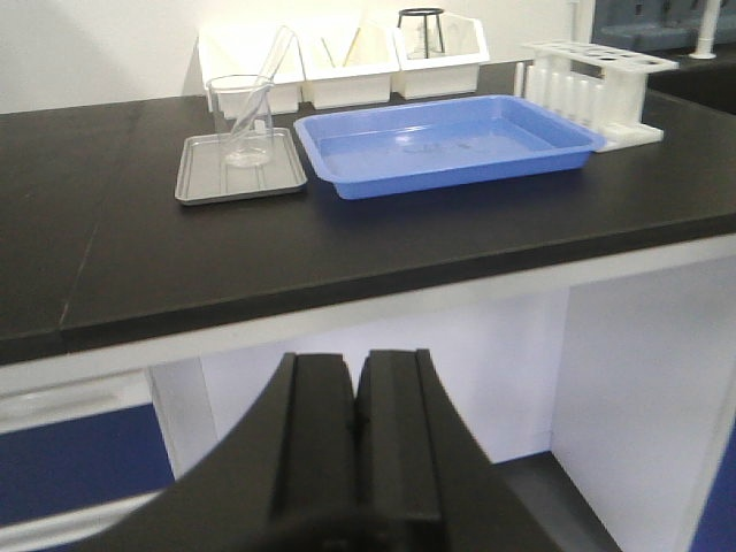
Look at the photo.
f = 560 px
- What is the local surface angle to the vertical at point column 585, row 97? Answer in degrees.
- 17 deg.
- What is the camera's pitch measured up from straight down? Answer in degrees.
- 58 deg.
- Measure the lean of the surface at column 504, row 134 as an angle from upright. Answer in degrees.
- 88 deg.
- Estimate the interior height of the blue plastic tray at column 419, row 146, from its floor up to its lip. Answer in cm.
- 3 cm.
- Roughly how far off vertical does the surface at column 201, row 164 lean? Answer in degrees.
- 89 deg.
